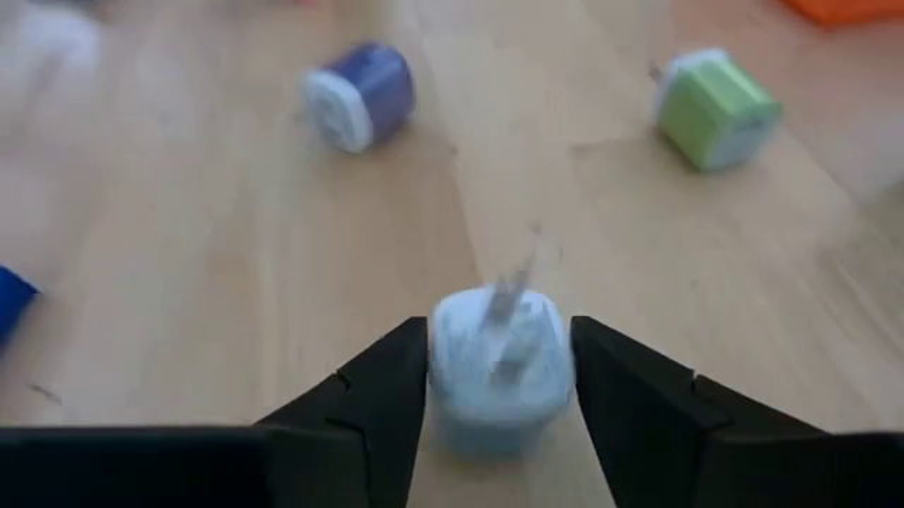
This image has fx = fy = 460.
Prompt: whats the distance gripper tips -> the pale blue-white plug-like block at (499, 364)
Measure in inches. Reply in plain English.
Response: The pale blue-white plug-like block at (499, 364) sits 0.6 inches from the gripper's fingertips.

